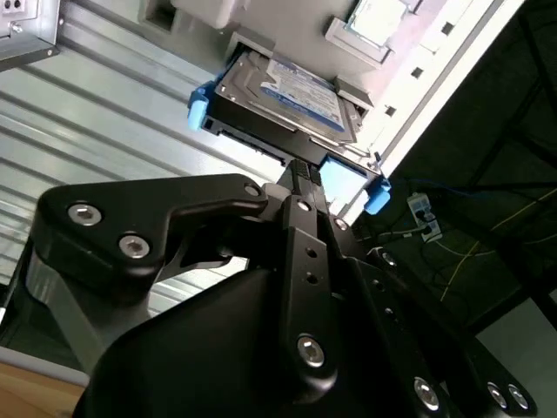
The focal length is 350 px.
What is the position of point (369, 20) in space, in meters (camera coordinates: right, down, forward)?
(0.073, -0.148, 0.270)

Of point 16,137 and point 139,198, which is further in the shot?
point 16,137

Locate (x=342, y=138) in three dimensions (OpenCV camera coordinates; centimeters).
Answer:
(3.8, -4.1, 20.2)

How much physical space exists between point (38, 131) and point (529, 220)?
159.3 cm

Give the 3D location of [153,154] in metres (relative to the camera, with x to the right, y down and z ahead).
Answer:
(-0.133, -0.057, 0.368)

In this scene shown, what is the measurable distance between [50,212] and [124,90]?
0.305m

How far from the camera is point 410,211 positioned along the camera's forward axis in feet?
4.458

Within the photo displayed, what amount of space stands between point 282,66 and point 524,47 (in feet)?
3.670

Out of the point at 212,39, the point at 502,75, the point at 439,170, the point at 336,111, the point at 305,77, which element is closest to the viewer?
the point at 336,111

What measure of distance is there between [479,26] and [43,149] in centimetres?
44.2

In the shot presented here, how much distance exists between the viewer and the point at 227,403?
5.7 centimetres

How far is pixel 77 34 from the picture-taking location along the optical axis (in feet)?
1.004

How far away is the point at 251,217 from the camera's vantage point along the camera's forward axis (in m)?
0.115

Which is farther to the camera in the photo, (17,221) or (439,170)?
(439,170)

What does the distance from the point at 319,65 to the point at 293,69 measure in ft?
0.112

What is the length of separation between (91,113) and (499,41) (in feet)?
3.806

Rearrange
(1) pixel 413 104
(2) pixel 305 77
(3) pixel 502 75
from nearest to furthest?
(2) pixel 305 77 < (1) pixel 413 104 < (3) pixel 502 75

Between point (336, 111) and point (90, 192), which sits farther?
point (336, 111)

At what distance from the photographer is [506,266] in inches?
52.08

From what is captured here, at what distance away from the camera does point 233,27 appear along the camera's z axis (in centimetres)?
29.1

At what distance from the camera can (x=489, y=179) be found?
123.9 cm

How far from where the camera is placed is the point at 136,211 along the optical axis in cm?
8.1

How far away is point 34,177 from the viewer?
15.42 inches
